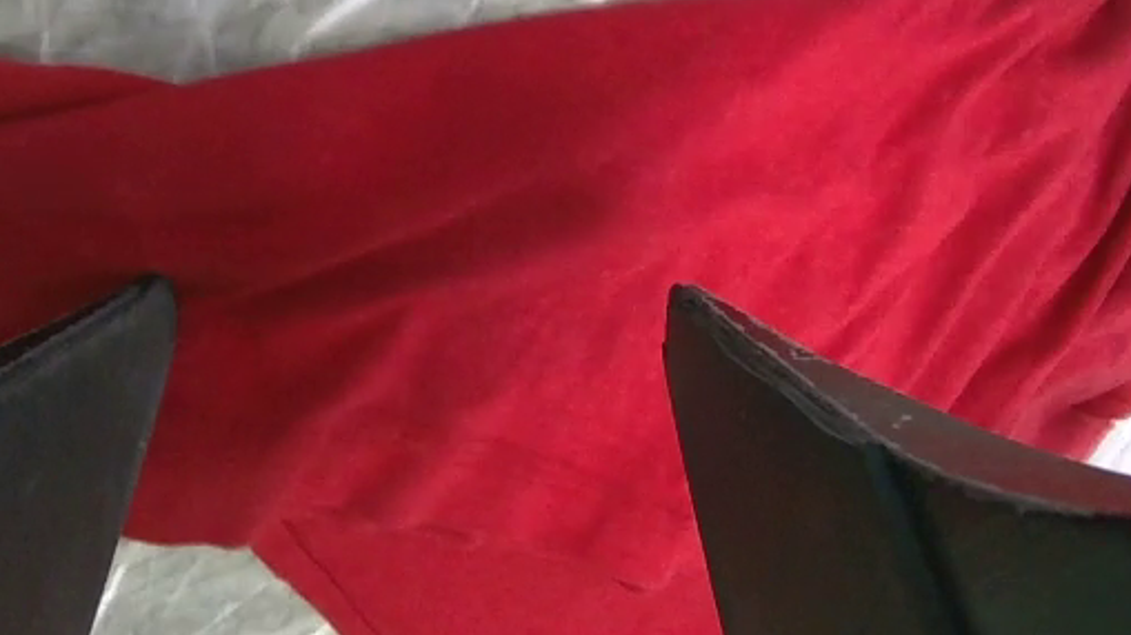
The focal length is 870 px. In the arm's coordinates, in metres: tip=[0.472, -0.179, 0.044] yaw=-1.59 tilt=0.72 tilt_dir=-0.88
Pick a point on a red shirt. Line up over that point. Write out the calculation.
Red shirt: pixel (627, 169)
Going straight down, the gripper lands at: (348, 245)
Error right in the picture ≈ 0.067 m
Error up in the picture ≈ 0.001 m
Picture right, in the arm's axes = (cos(yaw), sin(yaw)) = (cos(-1.59), sin(-1.59)) = (-0.019, -1.000)
Picture up, in the arm's axes = (-sin(yaw), cos(yaw)) = (1.000, -0.019)
Move = error right * picture right + error up * picture up = 0.067 * (-0.019, -1.000) + 0.001 * (1.000, -0.019) = (0.000, -0.067) m
Goal = tip + move = (0.472, -0.179) + (0.000, -0.067) = (0.472, -0.246) m
Length of the move = sqrt(0.000^2 + (-0.067)^2) = 0.067 m
Lined up already (within 0.02 m)? 0.067 >= 0.02, so no
